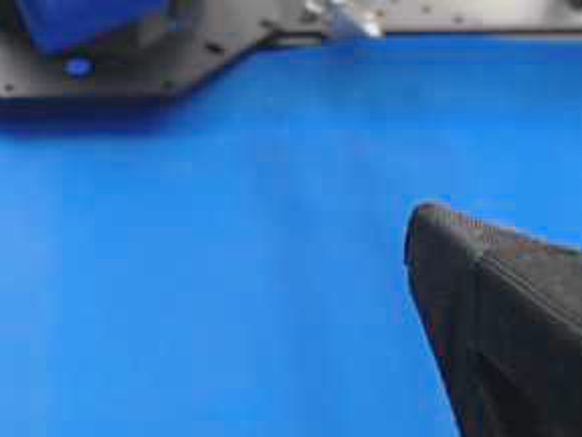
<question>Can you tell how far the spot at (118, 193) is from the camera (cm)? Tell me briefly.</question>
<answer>I'd estimate 61.4cm.</answer>
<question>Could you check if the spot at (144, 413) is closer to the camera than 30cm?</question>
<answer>no</answer>
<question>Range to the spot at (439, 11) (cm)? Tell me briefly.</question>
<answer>I'd say 74.8cm.</answer>
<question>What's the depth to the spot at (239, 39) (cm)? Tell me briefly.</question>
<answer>Roughly 66.9cm from the viewpoint.</answer>
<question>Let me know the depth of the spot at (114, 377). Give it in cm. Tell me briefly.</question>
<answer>It's roughly 53.6cm from the lens.</answer>
